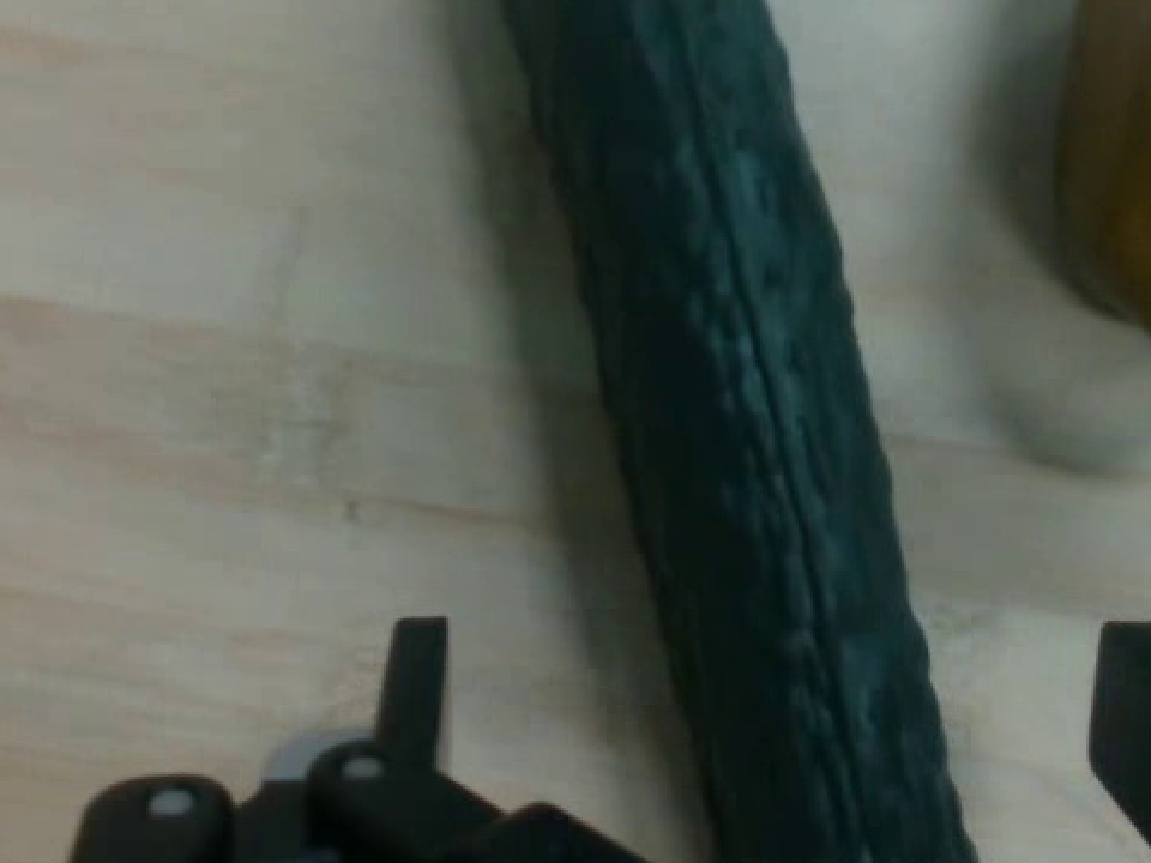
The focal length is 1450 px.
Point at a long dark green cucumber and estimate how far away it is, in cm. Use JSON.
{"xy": [639, 20], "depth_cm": 20.0}
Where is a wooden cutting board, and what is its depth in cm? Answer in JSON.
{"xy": [176, 344], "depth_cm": 23.7}
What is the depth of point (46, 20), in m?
0.25
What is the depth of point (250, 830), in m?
0.13
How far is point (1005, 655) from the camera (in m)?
0.22
